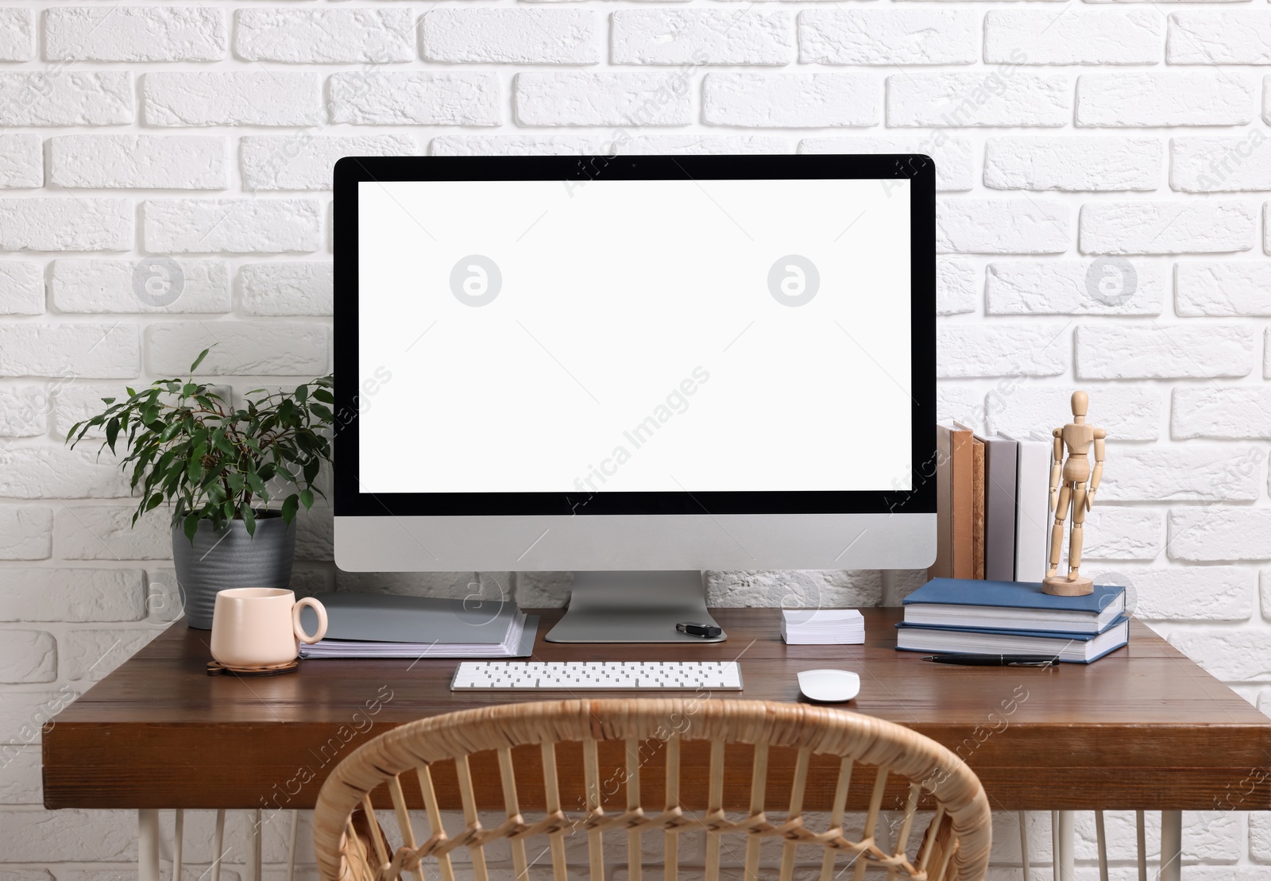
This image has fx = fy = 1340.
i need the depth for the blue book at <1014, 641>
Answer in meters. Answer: 1.357 m.
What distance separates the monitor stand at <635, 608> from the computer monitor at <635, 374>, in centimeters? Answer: 27.1 cm.
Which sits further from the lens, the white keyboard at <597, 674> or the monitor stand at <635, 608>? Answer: The monitor stand.
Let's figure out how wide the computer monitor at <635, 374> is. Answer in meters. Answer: 0.629 m.
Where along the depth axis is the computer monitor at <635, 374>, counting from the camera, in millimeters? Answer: 1424 mm.
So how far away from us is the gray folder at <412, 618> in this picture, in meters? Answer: 1.442 m.
